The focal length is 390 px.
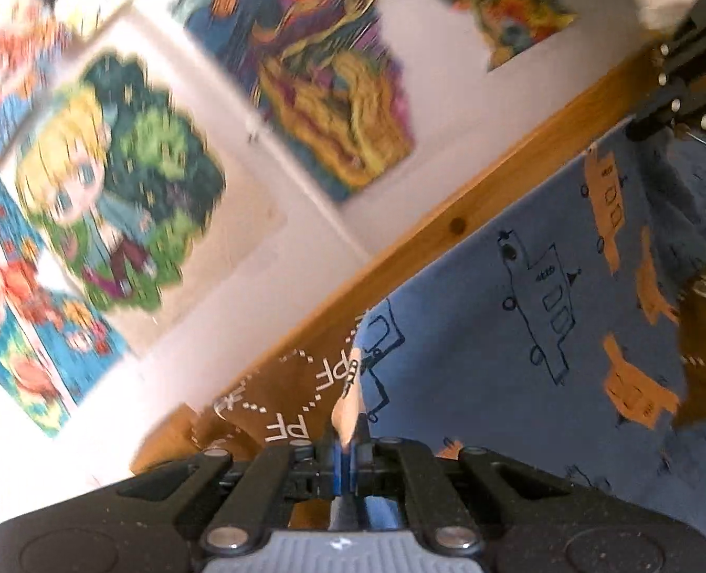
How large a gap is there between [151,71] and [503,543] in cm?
54.5

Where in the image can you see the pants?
(520, 303)

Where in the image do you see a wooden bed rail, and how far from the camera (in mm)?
(458,222), 431 mm

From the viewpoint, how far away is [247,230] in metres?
0.457

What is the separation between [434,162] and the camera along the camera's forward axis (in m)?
0.483

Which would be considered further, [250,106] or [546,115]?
[546,115]

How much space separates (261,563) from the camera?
0.051 meters

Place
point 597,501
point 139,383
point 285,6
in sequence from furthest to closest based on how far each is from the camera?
point 139,383 > point 285,6 > point 597,501

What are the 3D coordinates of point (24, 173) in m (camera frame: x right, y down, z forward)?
(-0.447, -0.173, 0.382)

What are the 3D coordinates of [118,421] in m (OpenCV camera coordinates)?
(-0.340, 0.186, 0.469)

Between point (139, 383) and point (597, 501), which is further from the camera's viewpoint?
point (139, 383)

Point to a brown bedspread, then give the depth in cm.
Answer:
(285, 401), 30.1 cm

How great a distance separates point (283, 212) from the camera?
1.510ft

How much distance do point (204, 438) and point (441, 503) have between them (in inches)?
12.61

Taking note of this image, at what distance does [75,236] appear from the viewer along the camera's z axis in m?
0.416

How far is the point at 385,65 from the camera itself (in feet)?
1.465

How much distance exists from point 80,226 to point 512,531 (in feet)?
1.761

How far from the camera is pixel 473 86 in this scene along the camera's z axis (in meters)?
0.471

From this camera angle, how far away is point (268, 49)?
41.6cm

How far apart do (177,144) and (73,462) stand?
1.675 feet
